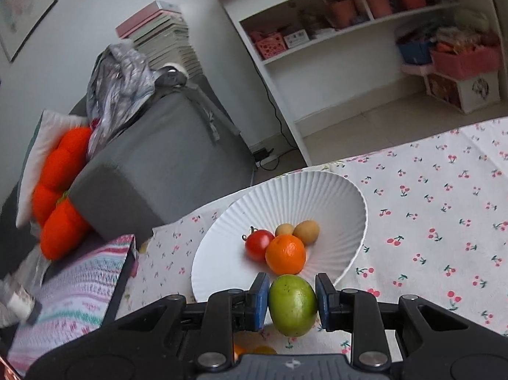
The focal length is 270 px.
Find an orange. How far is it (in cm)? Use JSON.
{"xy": [285, 252], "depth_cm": 27.3}
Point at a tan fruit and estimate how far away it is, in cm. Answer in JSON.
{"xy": [307, 230], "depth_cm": 29.5}
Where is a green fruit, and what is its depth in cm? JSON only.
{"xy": [290, 297], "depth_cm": 12.5}
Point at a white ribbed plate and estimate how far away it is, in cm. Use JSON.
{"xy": [321, 196], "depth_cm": 32.7}
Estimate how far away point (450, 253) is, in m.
0.230
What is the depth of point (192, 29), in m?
0.932
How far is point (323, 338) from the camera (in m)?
0.227
